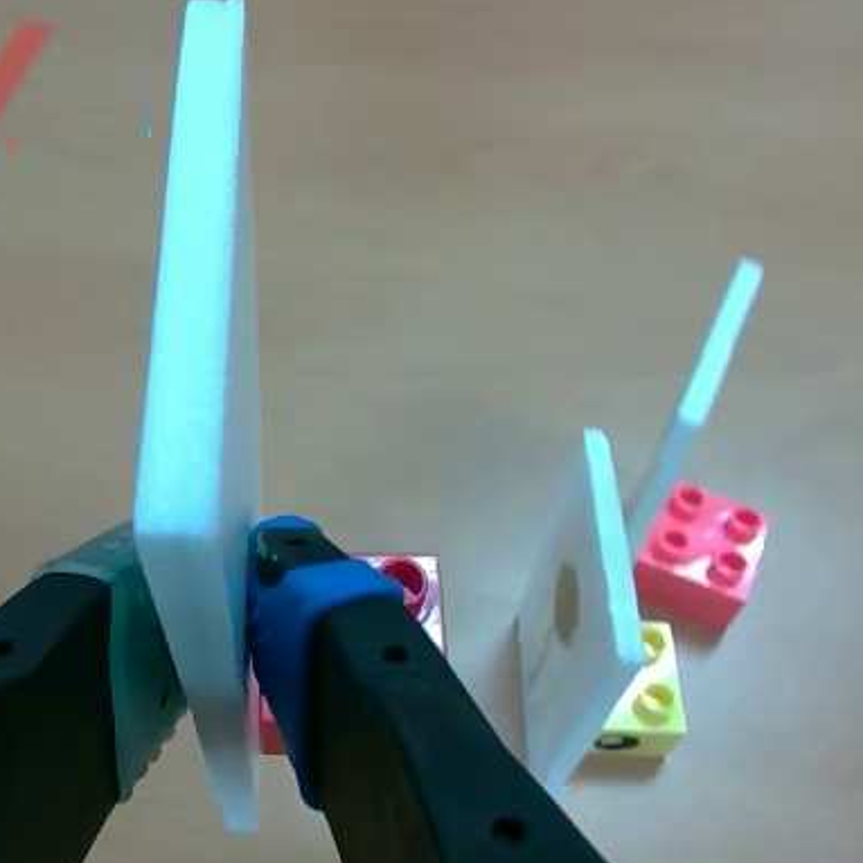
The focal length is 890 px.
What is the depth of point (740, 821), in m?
0.237
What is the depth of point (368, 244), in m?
0.365
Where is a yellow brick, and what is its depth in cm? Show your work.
Position in the image: (647, 719)
Edges: (634, 755), (675, 650)
Apparent size = sqrt((675 - 634)^2 + (755 - 650)^2) = 113 px
Physical size: about 3.1 cm
Distance from the camera = focal length * physical size / apparent size = 890 * 3.1 / 113 = 24.4 cm
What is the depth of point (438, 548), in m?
0.287
